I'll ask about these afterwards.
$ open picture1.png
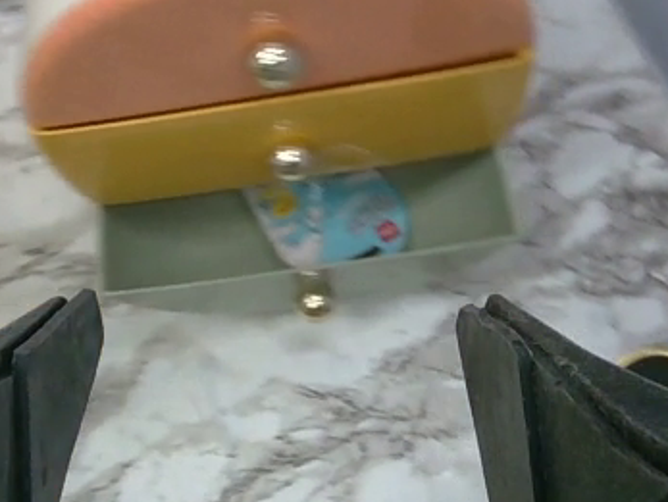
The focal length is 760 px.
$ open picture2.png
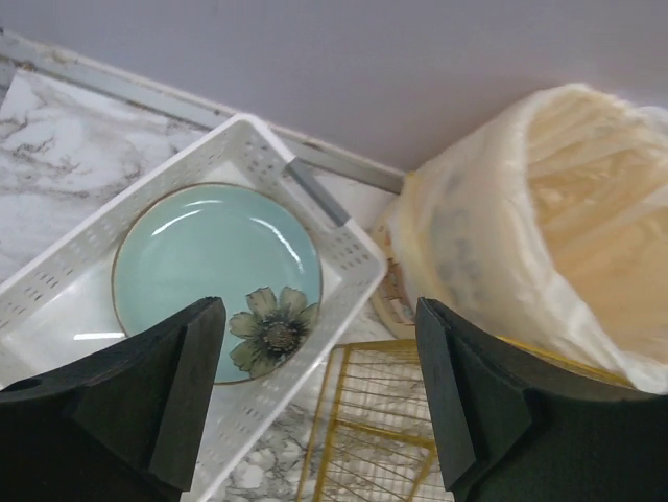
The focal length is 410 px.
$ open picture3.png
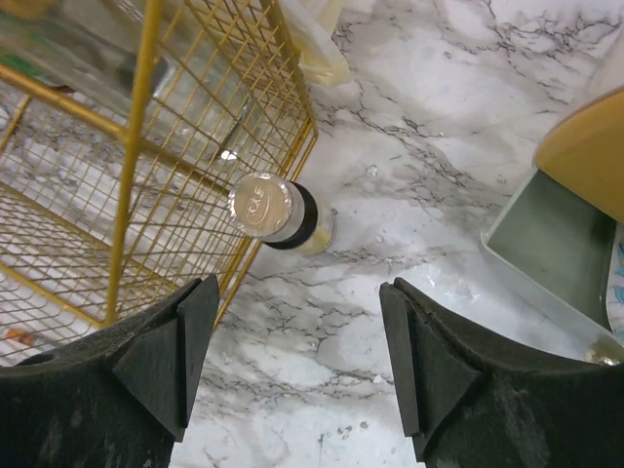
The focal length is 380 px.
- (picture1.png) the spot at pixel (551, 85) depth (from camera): 51 cm.
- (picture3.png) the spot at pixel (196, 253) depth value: 32 cm.
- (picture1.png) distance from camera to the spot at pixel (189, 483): 44 cm.
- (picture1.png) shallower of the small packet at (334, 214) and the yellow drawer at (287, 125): The yellow drawer.
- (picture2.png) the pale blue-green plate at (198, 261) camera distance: 40 cm.
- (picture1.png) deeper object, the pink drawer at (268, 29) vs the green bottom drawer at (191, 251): The green bottom drawer.
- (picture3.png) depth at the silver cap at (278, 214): 15 cm.
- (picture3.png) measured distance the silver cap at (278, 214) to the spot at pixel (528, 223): 17 cm.
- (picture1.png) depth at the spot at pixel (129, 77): 29 cm.
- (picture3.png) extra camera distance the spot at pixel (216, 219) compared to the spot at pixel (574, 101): 15 cm.
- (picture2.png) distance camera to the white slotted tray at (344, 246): 43 cm.
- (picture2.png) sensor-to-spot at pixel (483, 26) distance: 32 cm.
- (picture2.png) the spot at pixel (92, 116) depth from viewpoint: 40 cm.
